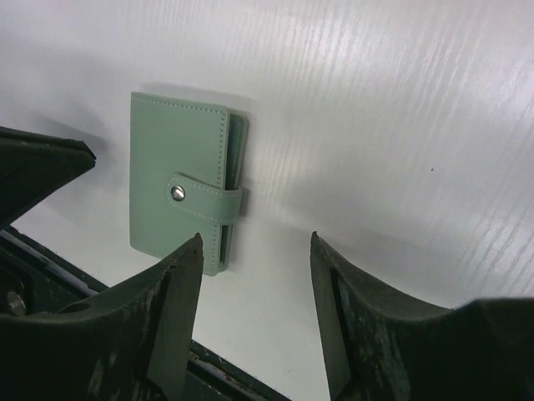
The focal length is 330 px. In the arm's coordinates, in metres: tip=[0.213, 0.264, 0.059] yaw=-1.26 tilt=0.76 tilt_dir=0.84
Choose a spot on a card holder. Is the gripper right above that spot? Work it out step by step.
Card holder: pixel (186, 144)
Where the gripper would land: (294, 218)
Gap right in the image ≈ -0.057 m
Gap up in the image ≈ 0.044 m
Image right, in the arm's axes = (cos(yaw), sin(yaw)) = (cos(-1.26), sin(-1.26)) = (0.306, -0.952)
Image up, in the arm's axes = (-sin(yaw), cos(yaw)) = (0.952, 0.306)
Move = gap right × image right + gap up × image up = -0.057 × (0.306, -0.952) + 0.044 × (0.952, 0.306) = (0.024, 0.068) m
New position = tip + move = (0.213, 0.264) + (0.024, 0.068) = (0.237, 0.332) m
Distance to move = √(0.024² + 0.068²) = 0.072 m
Lined up (within 0.02 m)? 0.072 ≥ 0.02, so no
